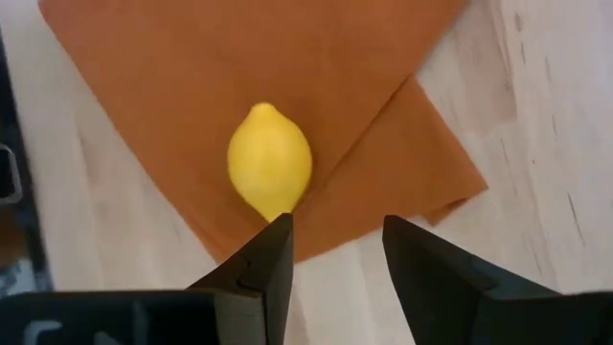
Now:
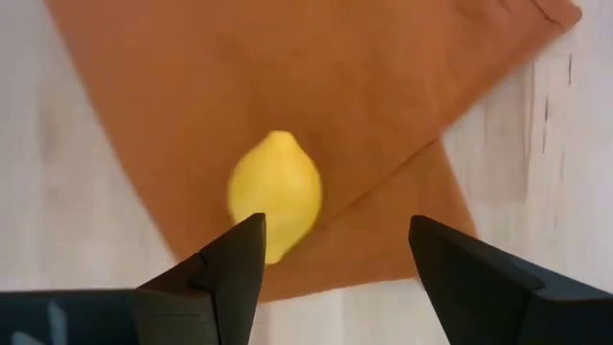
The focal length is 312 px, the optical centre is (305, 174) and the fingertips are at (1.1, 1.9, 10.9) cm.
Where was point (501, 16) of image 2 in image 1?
out of view
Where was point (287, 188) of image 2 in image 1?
[277, 154]
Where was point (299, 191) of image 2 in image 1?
[289, 155]
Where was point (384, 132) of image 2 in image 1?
[357, 85]
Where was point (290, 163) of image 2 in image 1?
[275, 130]
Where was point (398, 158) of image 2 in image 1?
[376, 106]
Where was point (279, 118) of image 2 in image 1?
[260, 93]
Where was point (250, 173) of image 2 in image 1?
[242, 148]
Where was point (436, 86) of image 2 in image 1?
[397, 30]
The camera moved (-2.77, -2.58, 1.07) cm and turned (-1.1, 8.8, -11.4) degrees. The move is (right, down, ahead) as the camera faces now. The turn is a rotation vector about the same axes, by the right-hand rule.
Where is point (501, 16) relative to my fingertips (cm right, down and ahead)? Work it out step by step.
Match in image 1: out of view, so can't triangulate
Depth by eye: about 15.2 cm
Right of the camera: about 9.7 cm
Down from the camera: about -7.8 cm
From the fingertips = (right, down, depth) - fingertips = (9.7, -7.8, 15.2) - (1.1, 1.9, 10.9) = (8.6, -9.7, 4.3) cm
Between the fingers? no
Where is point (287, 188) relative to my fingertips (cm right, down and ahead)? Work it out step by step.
Match in image 1: (277, 154)
Lens distortion: small
Without the rotation = (277, 154) rotated by (1.1, -8.8, 11.4) degrees = (233, 137)
Parallax in x = 233 - 287 = -54 px
Pixels from centre = 233 - 305 = -72 px
Depth = (focal length * move right - pixels from centre * move ahead) / parallax = (312 * (-2.77) - (-72) * 1.07) / (-54) = (-864.24 - (-77.04)) / (-54) = -787.2 / (-54) = 14.6 cm
Right of the camera = (x - centre x) * depth / focal length = (287 - 305) * 14.6 / 312 = -0.8 cm
Down from the camera = (y - centre y) * depth / focal length = (188 - 174) * 14.6 / 312 = 0.7 cm
From the fingertips = (right, down, depth) - fingertips = (-0.8, 0.7, 14.6) - (1.1, 1.9, 10.9) = (-1.9, -1.2, 3.7) cm
Between the fingers? no
